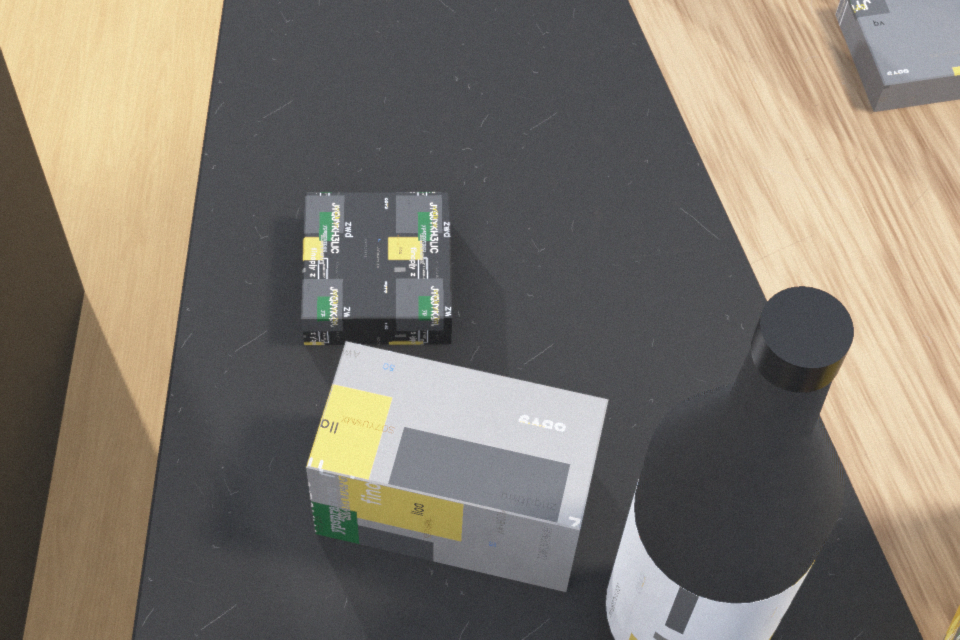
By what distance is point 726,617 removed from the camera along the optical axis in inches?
25.53

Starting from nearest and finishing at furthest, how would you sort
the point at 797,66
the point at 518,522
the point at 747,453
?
the point at 747,453
the point at 518,522
the point at 797,66

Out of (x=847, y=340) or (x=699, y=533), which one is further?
(x=699, y=533)

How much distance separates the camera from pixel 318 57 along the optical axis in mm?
949

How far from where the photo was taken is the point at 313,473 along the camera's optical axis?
739 millimetres

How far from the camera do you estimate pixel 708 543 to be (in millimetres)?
601

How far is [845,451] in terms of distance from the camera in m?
0.835

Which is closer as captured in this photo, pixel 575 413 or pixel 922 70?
pixel 575 413

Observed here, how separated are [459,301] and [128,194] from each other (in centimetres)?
83.1

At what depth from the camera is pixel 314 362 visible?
0.851m

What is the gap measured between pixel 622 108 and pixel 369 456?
301mm

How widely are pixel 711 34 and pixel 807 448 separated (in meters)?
0.447

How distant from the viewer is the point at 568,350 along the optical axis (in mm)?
859

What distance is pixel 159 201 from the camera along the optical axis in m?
1.619

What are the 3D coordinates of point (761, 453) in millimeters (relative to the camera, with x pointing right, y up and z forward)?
(98, -46, 569)

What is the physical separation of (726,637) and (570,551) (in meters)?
0.101

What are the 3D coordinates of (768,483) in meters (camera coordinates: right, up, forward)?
(0.102, -0.058, 0.578)

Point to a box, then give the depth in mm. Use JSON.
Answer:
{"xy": [454, 465], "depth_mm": 737}
